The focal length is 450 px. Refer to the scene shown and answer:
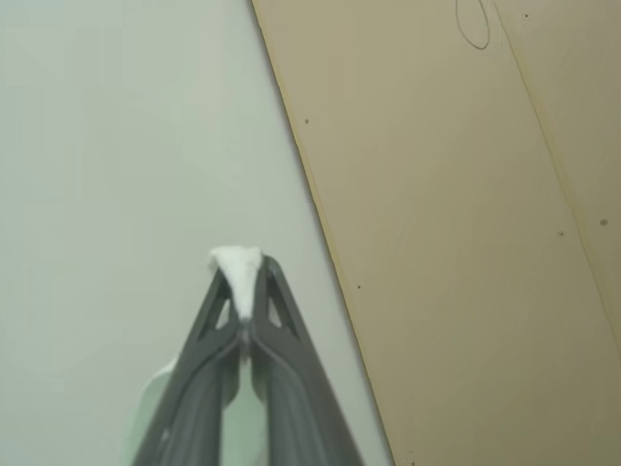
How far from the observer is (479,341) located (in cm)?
100.3

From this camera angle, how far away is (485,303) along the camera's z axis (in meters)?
1.009

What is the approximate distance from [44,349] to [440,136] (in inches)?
34.42

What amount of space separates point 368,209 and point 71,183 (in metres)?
0.698

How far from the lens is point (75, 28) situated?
631 mm

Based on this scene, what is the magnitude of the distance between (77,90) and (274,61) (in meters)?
0.553

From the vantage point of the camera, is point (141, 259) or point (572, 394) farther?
point (572, 394)

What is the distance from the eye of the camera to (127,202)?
2.124ft

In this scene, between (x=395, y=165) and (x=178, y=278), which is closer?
(x=178, y=278)

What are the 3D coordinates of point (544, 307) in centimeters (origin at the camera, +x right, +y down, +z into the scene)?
(47.4, 15.4, 97.8)

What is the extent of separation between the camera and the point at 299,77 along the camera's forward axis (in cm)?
106.7

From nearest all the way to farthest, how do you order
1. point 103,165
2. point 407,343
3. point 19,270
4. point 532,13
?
point 19,270
point 103,165
point 532,13
point 407,343

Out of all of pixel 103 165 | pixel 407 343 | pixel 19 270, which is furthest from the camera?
pixel 407 343

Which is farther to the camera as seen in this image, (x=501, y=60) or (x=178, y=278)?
(x=501, y=60)

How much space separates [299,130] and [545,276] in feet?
2.035

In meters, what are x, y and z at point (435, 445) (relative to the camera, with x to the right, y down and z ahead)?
(0.285, 0.489, 1.046)

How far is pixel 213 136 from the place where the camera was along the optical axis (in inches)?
33.50

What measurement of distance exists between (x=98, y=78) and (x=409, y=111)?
2.168 feet

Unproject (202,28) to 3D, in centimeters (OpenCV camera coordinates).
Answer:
(-21.6, -40.9, 88.9)

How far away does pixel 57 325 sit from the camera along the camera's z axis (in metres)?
0.516

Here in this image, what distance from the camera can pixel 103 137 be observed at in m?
0.637

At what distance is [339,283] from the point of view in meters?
1.149

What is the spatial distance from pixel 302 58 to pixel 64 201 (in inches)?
26.98
